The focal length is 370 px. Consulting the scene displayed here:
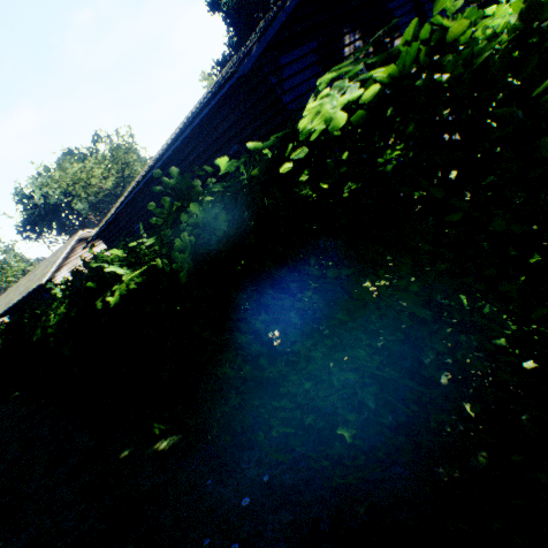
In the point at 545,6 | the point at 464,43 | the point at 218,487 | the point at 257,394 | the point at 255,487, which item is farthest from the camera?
the point at 218,487

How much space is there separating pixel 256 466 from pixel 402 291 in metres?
3.41

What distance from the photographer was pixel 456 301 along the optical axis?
1.91 meters

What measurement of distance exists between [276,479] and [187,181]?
3321mm

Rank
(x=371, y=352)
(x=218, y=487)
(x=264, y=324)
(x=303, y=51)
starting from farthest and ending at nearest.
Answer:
(x=303, y=51), (x=218, y=487), (x=264, y=324), (x=371, y=352)

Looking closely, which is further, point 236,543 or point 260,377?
point 236,543

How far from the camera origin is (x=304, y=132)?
1.43m

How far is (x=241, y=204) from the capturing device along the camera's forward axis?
2.09 m

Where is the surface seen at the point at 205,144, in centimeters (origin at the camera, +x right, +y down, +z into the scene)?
(-202, -378, 1045)

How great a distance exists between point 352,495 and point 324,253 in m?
2.61

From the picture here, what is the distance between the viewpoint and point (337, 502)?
3.52m

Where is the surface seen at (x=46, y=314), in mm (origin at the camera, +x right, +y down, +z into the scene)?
(-3600, 643, 5582)

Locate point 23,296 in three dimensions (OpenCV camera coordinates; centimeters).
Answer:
(-2270, 202, 3173)

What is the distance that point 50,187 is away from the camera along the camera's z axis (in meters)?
74.8

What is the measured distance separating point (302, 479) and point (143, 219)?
1532cm

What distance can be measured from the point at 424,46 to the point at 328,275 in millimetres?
1033

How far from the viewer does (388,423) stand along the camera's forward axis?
2.57 metres

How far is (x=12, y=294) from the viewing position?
38637mm

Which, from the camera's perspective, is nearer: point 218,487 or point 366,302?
point 366,302

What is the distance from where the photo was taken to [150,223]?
16.8 meters

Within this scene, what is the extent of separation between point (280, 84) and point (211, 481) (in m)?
7.43

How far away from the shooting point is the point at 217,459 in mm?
4964

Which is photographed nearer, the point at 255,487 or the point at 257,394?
the point at 257,394
